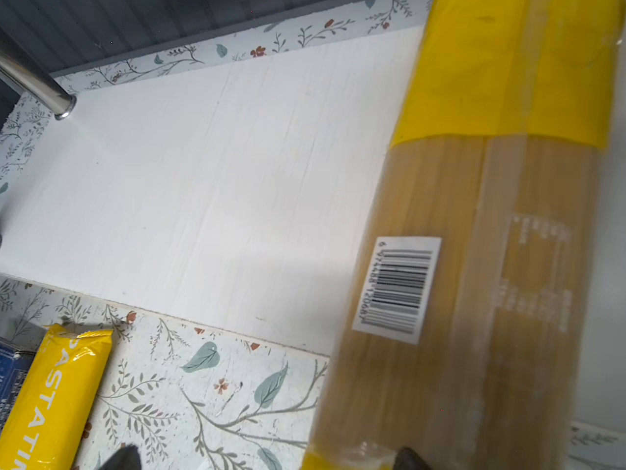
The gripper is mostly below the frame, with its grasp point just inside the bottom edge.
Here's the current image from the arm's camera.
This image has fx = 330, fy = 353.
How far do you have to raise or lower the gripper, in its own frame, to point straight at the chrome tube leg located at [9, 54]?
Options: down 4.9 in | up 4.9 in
up 4.9 in
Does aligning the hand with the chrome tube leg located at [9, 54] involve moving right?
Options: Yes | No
No
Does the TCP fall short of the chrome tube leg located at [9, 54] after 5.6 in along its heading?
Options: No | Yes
Yes
